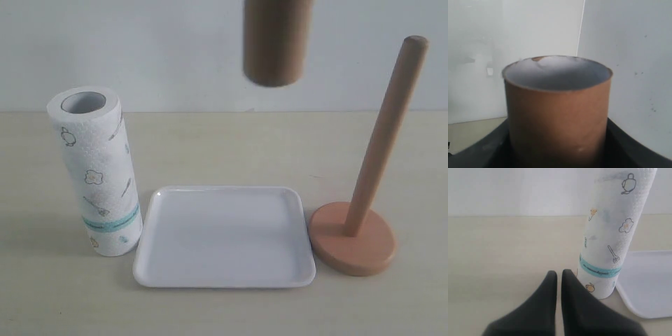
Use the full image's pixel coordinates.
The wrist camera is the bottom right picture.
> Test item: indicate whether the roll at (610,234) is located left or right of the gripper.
right
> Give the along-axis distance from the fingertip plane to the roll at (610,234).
15.0 cm
